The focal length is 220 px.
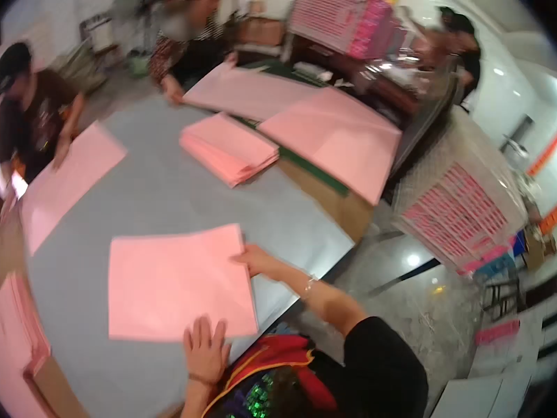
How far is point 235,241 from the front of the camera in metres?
0.469

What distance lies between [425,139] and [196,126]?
898 mm

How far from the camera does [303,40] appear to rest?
44.23 inches

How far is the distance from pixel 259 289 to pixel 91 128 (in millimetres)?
910

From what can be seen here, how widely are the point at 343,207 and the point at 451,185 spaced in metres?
0.379

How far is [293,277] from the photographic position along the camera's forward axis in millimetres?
421

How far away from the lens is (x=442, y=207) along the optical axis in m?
0.578

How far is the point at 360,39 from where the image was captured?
2.719 ft

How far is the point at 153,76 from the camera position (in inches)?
28.75

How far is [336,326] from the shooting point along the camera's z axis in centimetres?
36.9

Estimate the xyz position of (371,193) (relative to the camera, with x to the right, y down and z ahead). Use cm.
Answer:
(33.4, -5.5, 71.5)

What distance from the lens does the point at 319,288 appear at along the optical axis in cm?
39.8

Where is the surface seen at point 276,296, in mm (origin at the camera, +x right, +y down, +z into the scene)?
(-2, 202, 469)

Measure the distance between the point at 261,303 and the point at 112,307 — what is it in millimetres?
364

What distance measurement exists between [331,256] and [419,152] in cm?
59.8

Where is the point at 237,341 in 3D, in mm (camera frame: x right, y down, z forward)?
(-86, 286, 391)

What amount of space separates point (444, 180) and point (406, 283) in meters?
0.963

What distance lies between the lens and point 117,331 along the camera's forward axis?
0.321m
